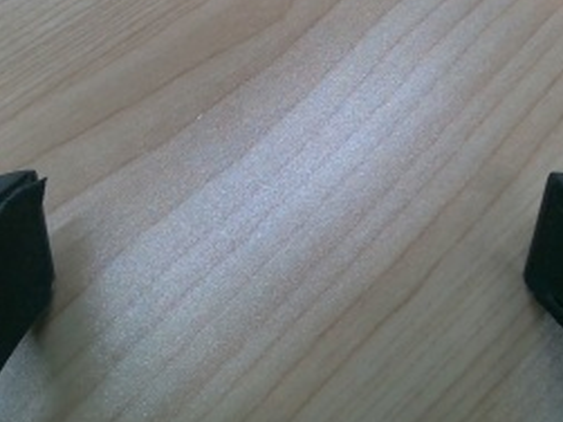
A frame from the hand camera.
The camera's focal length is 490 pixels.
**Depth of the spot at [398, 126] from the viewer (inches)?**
I'd say 4.4 in.

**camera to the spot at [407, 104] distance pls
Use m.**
Looks like 0.114 m.

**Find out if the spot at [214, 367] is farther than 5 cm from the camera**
Yes

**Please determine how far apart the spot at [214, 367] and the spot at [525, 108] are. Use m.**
About 0.091 m apart.

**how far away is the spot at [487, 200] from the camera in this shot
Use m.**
Roughly 0.106 m.

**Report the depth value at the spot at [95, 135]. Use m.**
0.107 m, roughly.

